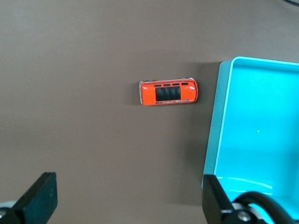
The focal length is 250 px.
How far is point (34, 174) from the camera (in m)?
0.569
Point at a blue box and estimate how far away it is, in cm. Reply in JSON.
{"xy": [275, 126], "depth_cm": 55.8}
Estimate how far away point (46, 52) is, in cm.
54.1
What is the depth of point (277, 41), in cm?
54.4
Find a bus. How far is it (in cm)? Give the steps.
Position in the image: (168, 93)
Edge pixels: (139, 93), (197, 90)
Span in the image = √((197 - 139)² + (93 - 90)²) = 58 px
Physical span ≈ 11.7 cm
Distance = focal length · physical span / span in the image = 250 · 11.7 / 58 = 50.4 cm
